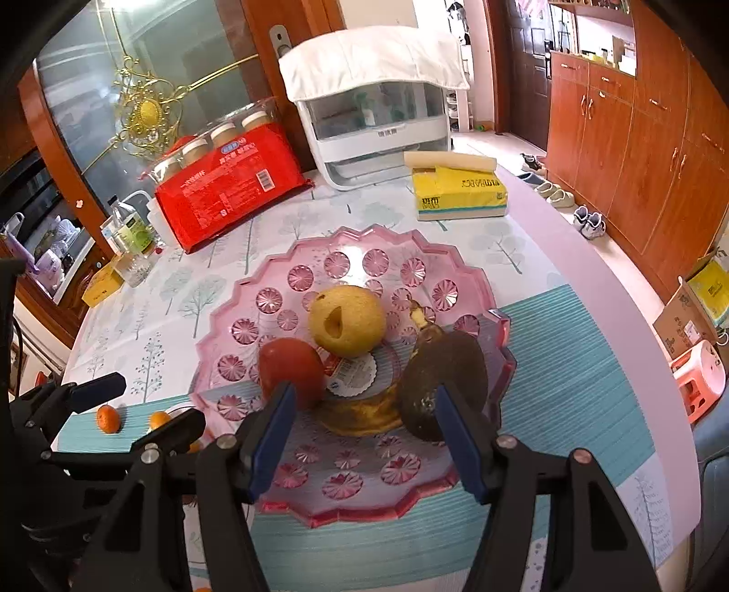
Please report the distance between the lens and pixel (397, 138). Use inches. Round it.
The camera is 16 in from pixel (397, 138).
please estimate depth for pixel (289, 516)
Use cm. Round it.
19 cm, roughly.
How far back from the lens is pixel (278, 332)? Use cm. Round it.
Approximately 29 cm.
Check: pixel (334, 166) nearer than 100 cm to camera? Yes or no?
Yes
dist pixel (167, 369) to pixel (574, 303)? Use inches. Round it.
21 in
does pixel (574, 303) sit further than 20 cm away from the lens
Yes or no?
Yes
